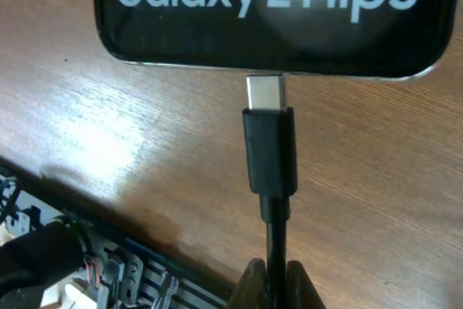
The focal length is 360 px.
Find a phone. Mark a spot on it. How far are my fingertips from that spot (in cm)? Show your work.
Where the fingertips would meet: pixel (280, 277), depth ≈ 9.5 cm
Phone: pixel (320, 9), depth ≈ 6.2 cm
Forward = object depth − fingertip depth = 6.2 − 9.5 = -3.3 cm
Right of the fingertips ≈ 0.7 cm
Down from the fingertips ≈ -5.8 cm
Straight-line distance = √(forward² + right² + down²) = √((-3.3)² + 0.7² + (-5.8)²) = 6.7 cm
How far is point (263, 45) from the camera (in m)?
0.066
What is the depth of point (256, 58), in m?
0.067
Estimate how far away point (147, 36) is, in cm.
7.2
